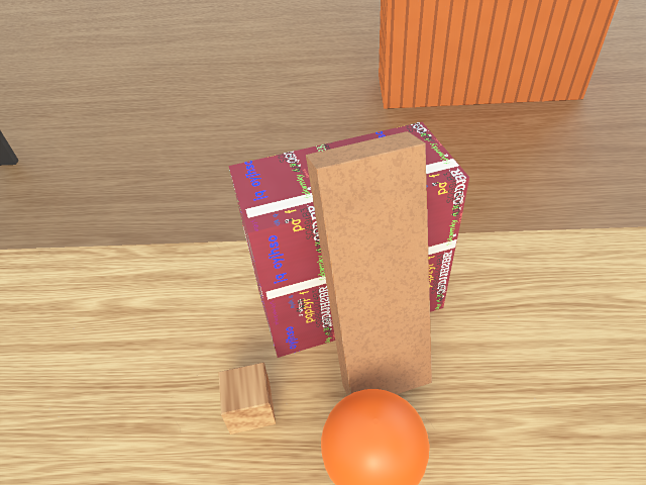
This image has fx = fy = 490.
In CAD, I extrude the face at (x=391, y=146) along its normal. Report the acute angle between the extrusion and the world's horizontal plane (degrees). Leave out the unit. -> 75
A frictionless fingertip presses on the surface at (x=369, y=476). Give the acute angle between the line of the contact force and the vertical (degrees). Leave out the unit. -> 51
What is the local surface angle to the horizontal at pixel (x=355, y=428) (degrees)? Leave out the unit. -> 22
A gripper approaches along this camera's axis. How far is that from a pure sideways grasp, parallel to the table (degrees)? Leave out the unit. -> 46
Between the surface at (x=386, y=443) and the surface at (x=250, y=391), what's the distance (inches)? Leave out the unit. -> 4
